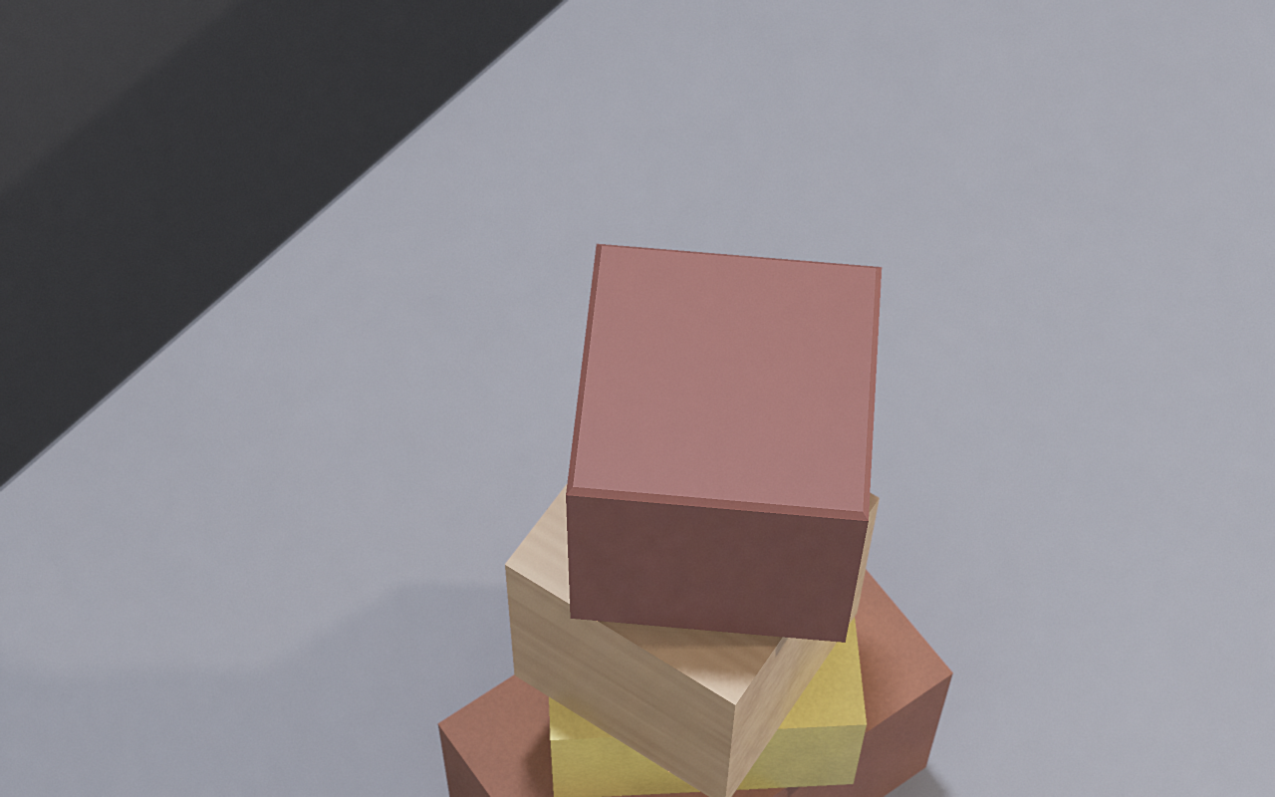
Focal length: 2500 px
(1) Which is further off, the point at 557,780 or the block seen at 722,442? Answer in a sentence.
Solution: My answer is the point at 557,780.
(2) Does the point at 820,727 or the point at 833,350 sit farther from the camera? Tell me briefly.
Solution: the point at 820,727
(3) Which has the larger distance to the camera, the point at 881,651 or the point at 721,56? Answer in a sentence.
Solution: The point at 721,56, it's more distant.
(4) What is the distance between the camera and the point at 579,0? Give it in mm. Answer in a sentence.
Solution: It's 584 mm away.
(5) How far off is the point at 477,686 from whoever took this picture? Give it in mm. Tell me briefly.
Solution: 497 mm or so.
